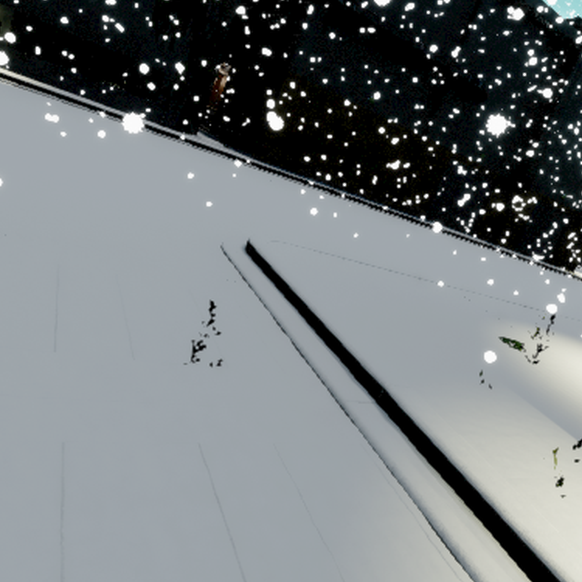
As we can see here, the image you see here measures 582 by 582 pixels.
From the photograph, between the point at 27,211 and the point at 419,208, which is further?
the point at 419,208

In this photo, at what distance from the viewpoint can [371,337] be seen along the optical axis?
608 centimetres

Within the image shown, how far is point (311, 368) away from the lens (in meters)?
5.32

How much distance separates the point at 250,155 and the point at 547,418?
81.1 feet

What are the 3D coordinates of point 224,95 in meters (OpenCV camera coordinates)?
(-4.52, -13.77, 34.86)

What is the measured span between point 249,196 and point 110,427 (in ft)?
40.8

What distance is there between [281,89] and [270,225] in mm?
16608

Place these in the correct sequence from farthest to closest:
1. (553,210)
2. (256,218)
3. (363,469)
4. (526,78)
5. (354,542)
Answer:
1. (553,210)
2. (526,78)
3. (256,218)
4. (363,469)
5. (354,542)

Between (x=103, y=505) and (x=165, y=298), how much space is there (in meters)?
3.07

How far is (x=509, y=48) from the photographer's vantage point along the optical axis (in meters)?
30.3

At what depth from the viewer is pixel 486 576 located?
3.13 m

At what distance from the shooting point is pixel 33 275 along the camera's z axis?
520 cm

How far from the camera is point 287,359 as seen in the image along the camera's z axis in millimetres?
5356

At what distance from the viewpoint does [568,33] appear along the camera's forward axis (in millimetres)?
30460

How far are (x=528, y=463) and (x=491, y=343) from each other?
379 cm

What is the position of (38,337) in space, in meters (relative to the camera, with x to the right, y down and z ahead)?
(-1.93, 0.34, 4.20)

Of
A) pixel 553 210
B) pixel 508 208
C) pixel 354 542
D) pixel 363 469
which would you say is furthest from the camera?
pixel 553 210

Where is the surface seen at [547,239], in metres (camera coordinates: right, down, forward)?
(21.77, -4.35, 39.47)

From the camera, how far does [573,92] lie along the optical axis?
3114 centimetres

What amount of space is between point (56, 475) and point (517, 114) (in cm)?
3699

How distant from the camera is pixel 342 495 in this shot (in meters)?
3.56

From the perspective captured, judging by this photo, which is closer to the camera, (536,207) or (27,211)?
(27,211)

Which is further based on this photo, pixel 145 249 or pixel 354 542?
pixel 145 249
